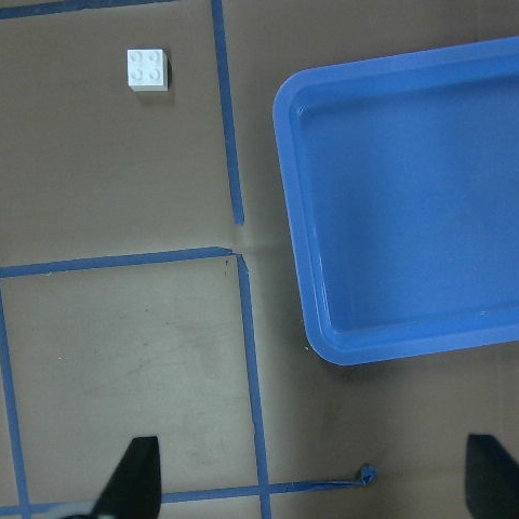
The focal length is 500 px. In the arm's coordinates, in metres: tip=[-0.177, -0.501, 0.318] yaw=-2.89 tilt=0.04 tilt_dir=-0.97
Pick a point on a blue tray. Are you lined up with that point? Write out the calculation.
Blue tray: at (450, 173)
Going straight down, the gripper lands at: (294, 297)
Offset right in the picture ≈ 0.149 m
Offset up in the picture ≈ 0.119 m
Picture right, in the arm's axes = (cos(yaw), sin(yaw)) = (cos(-2.89), sin(-2.89)) = (-0.969, -0.249)
Picture up, in the arm's axes = (-sin(yaw), cos(yaw)) = (0.249, -0.969)
Move = offset right × picture right + offset up × picture up = 0.149 × (-0.969, -0.249) + 0.119 × (0.249, -0.969) = (-0.115, -0.152) m
Target = tip + move = (-0.177, -0.501) + (-0.115, -0.152) = (-0.292, -0.653) m
Length of the move = √((-0.115)² + (-0.152)²) = 0.191 m
Lined up (within 0.02 m)? 0.191 ≥ 0.02, so no
